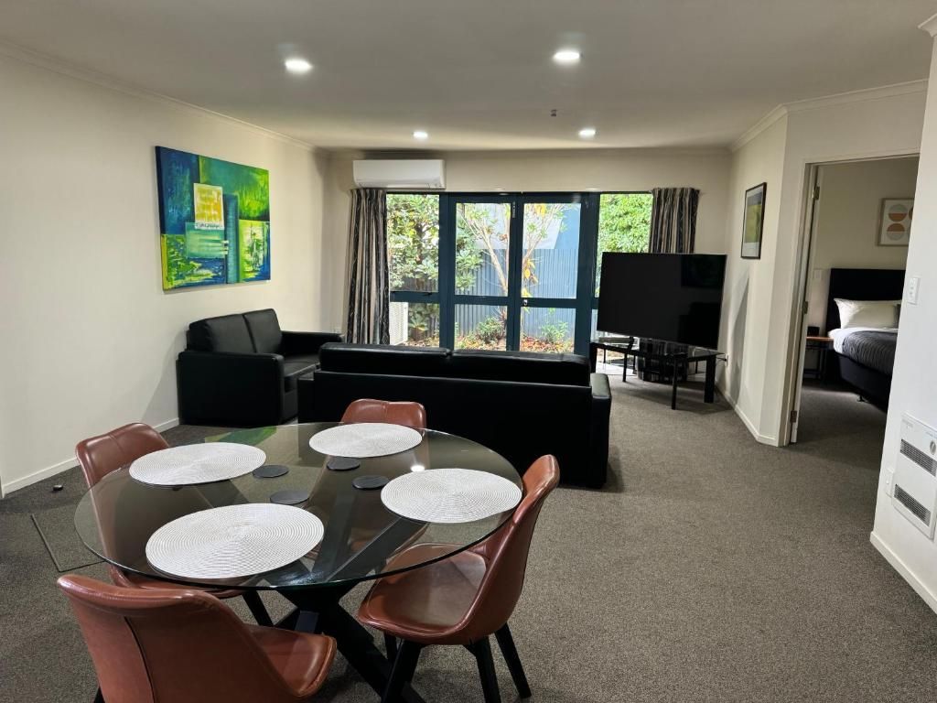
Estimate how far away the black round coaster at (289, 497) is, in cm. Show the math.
Endpoints: (270, 497), (309, 498)
Physical span ~ 11.6 cm
Span in pixels = sqrt((309 - 270)**2 + (498 - 497)**2) = 39 px
Focal length ~ 620 px
Distance from the camera = focal length * physical span / span in pixels = 620 * 11.6 / 39 = 184.4 cm
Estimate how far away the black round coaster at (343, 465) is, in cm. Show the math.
Endpoints: (326, 464), (360, 464)
Physical span ~ 11.8 cm
Span in pixels = 360 - 326 = 34 px
Distance from the camera = focal length * physical span / span in pixels = 620 * 11.8 / 34 = 215.2 cm
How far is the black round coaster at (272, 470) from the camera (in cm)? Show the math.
Endpoints: (253, 471), (288, 471)
Physical span ~ 11.8 cm
Span in pixels = 288 - 253 = 35 px
Distance from the camera = focal length * physical span / span in pixels = 620 * 11.8 / 35 = 209.0 cm
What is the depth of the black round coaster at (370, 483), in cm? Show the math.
Endpoints: (352, 482), (388, 482)
Physical span ~ 11.6 cm
Span in pixels = 388 - 352 = 36 px
Distance from the camera = focal length * physical span / span in pixels = 620 * 11.6 / 36 = 199.8 cm
